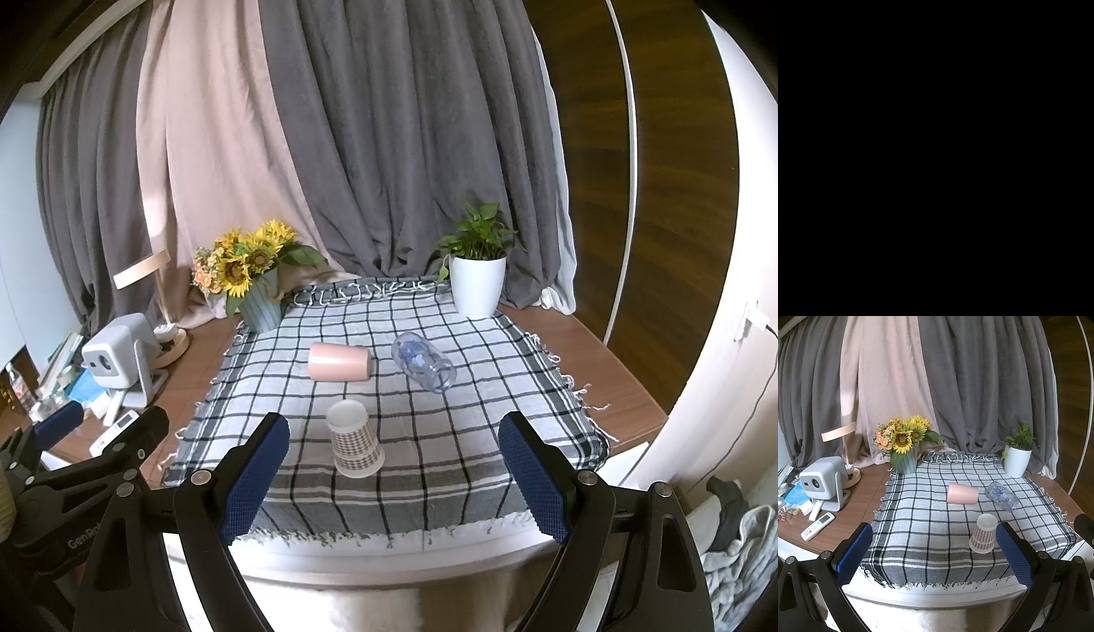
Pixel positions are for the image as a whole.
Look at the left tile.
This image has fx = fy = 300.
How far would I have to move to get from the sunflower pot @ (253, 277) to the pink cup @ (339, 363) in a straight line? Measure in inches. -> About 11.1 inches.
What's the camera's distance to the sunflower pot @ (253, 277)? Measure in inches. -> The sunflower pot @ (253, 277) sits about 23.4 inches away.
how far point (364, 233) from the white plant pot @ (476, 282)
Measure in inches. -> Best guess: 12.8 inches.
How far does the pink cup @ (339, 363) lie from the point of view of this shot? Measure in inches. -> About 20.5 inches.
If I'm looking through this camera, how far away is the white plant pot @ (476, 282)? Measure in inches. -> About 25.8 inches from the camera.
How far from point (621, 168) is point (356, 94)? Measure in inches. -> Approximately 24.3 inches.
